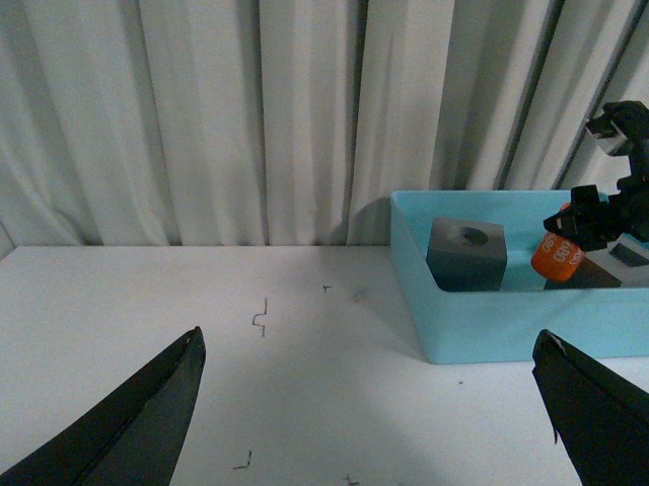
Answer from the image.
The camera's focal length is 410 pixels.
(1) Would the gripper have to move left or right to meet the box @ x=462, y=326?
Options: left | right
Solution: right
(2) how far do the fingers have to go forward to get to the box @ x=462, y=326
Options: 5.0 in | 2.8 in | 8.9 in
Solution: 8.9 in
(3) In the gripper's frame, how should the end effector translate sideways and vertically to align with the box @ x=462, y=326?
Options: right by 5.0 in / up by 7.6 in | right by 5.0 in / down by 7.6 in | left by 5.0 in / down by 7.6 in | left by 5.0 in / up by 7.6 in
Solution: right by 5.0 in / down by 7.6 in
